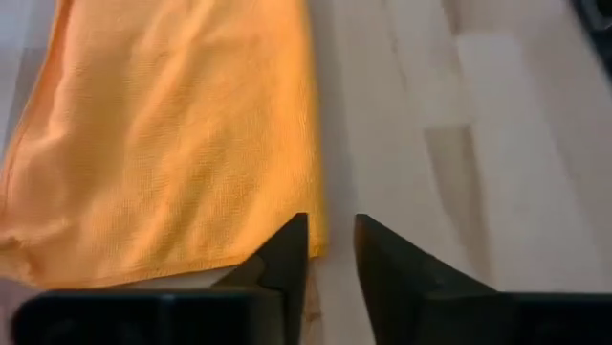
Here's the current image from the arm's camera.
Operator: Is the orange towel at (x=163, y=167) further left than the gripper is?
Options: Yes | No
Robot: Yes
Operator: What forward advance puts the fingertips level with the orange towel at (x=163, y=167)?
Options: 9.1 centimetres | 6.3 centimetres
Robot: 9.1 centimetres
